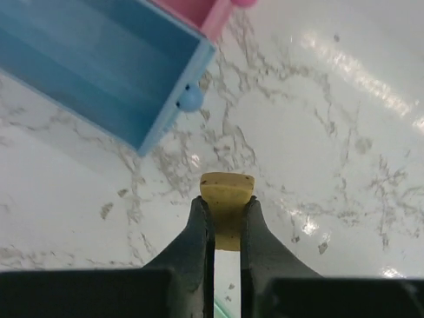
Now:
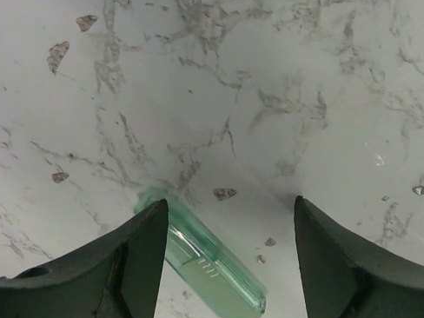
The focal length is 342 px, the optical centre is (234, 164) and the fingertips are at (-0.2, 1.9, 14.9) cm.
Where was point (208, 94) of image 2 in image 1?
[187, 215]
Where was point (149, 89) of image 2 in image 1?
[156, 218]
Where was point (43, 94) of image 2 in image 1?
[97, 231]
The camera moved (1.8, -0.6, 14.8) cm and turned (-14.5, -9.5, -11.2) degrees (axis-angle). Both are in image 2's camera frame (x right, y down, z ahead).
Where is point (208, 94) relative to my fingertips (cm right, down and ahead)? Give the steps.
Same point in image 1: (187, 215)
Lens distortion: small
Without the rotation = (187, 215) rotated by (14.5, 9.5, 11.2) degrees = (244, 124)
Disparity in x = 244 − 208 = 36 px
Pixels from centre = 244 − 234 = 10 px
Depth = (focal length × move right − pixels from centre × move ahead) / disparity = (342 × 1.8 − 10 × 14.8) / 36 = (615.6 − 148) / 36 = 467.6 / 36 = 13.0 cm
Right of the camera = (x − centre x) × depth / focal length = (208 − 234) × 13.0 / 342 = -1.0 cm
Down from the camera = (y − centre y) × depth / focal length = (94 − 164) × 13.0 / 342 = -2.7 cm
From the fingertips = (right, down, depth) − fingertips = (-1.0, -2.7, 13.0) − (-0.2, 1.9, 14.9) = (-0.8, -4.6, -1.9) cm
Between the fingers? no
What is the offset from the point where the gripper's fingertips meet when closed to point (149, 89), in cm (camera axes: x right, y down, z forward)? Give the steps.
Same point in image 1: (156, 218)
Lens distortion: small
Without the rotation = (156, 218) rotated by (14.5, 9.5, 11.2) degrees = (214, 121)
Disparity in x = 214 − 149 = 65 px
Pixels from centre = 214 − 234 = -20 px
Depth = (focal length × move right − pixels from centre × move ahead) / disparity = (342 × 1.8 − (-20) × 14.8) / 65 = (615.6 − (-296)) / 65 = 911.6 / 65 = 14.0 cm
Right of the camera = (x − centre x) × depth / focal length = (149 − 234) × 14.0 / 342 = -3.5 cm
Down from the camera = (y − centre y) × depth / focal length = (89 − 164) × 14.0 / 342 = -3.1 cm
From the fingertips = (right, down, depth) − fingertips = (-3.5, -3.1, 14.0) − (-0.2, 1.9, 14.9) = (-3.3, -5.0, -0.9) cm
Between the fingers? no
